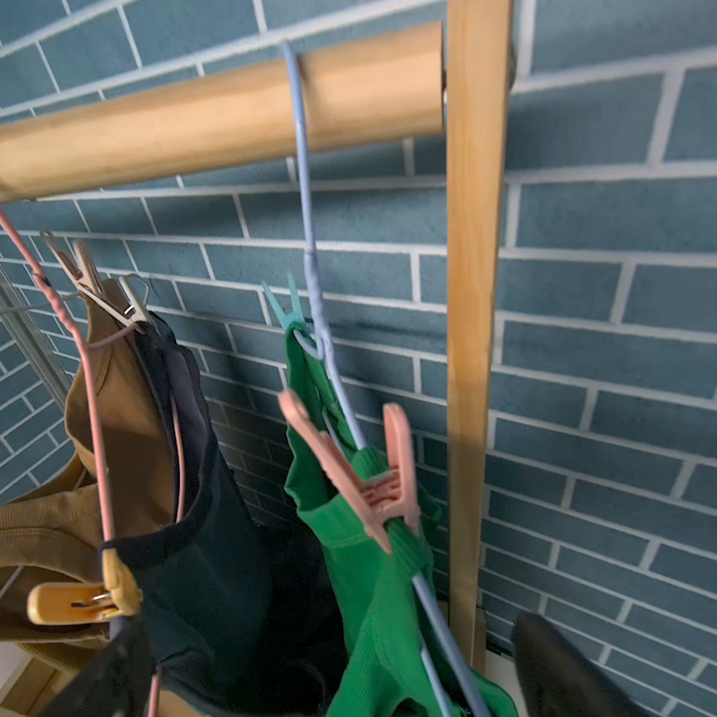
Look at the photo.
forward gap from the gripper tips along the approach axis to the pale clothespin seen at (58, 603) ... 0.053 m
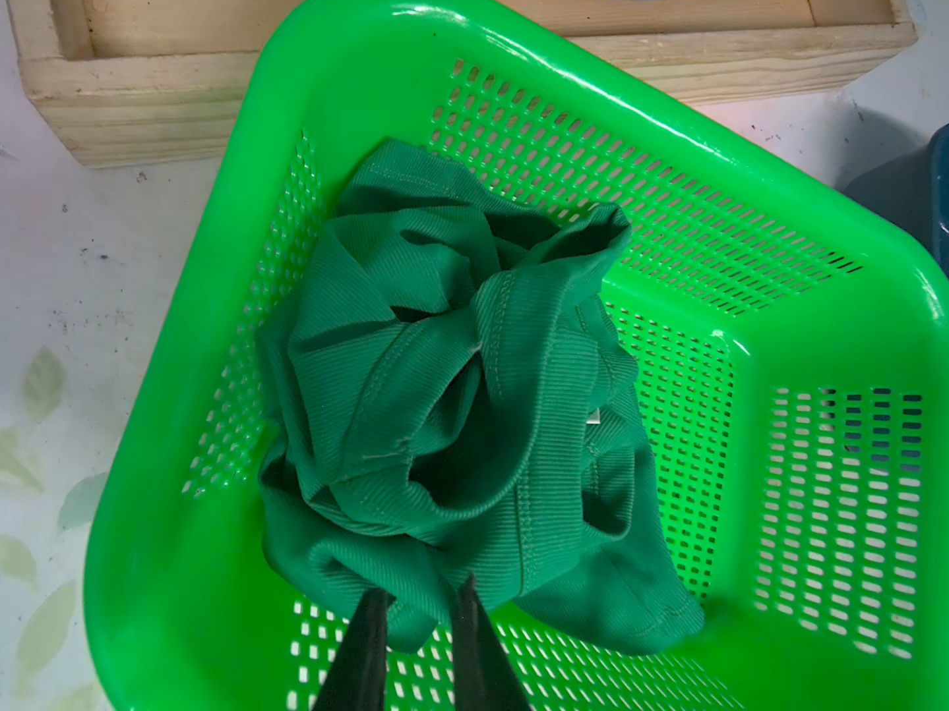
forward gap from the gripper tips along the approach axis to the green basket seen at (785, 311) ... 0.192 m
